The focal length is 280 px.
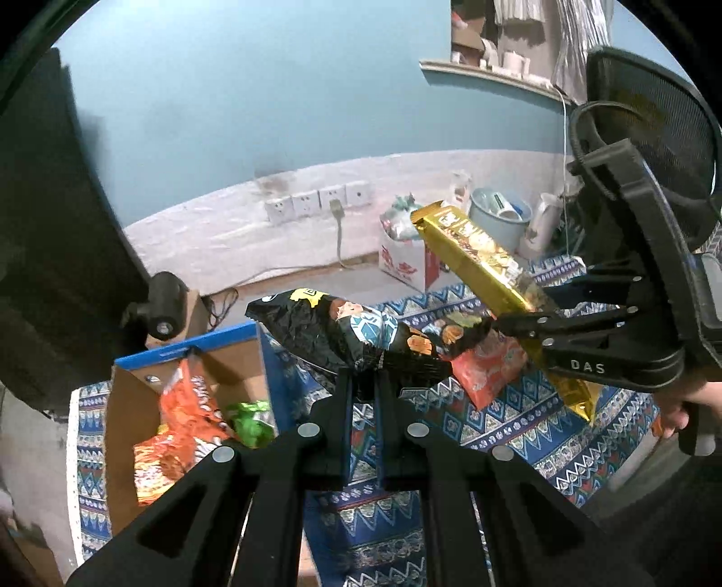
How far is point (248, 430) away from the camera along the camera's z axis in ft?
0.872

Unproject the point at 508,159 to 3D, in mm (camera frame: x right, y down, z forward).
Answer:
(566, -551, 838)

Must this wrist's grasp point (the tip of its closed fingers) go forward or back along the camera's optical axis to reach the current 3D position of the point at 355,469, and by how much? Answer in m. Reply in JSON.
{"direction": "forward", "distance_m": 0.136}

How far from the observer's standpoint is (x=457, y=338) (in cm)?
32.9

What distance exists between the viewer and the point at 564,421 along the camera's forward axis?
0.942ft

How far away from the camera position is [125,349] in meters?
0.579

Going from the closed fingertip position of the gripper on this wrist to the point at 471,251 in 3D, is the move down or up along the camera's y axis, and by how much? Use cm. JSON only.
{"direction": "up", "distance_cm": 7.6}

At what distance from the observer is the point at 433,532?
0.041 metres

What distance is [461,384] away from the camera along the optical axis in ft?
1.107

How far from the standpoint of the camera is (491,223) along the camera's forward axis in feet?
2.666

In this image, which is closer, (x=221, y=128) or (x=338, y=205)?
(x=221, y=128)

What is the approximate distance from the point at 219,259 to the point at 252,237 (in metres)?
0.146

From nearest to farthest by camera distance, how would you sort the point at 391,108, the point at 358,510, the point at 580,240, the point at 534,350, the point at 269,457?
the point at 269,457
the point at 534,350
the point at 358,510
the point at 391,108
the point at 580,240

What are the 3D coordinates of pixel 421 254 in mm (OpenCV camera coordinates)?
(180, -144, 781)

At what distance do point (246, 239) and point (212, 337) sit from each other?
63.7 cm

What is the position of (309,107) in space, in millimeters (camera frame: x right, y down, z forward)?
(-132, -520, 589)

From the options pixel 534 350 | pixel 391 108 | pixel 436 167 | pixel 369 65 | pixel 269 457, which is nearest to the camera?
pixel 269 457

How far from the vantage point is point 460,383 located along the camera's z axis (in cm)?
33.9

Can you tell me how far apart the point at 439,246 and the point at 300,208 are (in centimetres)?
67.9

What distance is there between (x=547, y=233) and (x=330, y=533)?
1.317m

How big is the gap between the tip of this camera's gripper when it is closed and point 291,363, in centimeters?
25.8

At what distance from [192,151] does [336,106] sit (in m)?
0.411

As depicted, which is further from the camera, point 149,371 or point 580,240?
point 580,240

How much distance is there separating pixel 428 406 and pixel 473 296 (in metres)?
0.197

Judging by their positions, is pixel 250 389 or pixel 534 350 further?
pixel 250 389

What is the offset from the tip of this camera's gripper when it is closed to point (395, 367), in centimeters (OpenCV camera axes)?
(1.7, -0.5, -0.3)

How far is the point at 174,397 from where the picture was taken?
0.219 meters
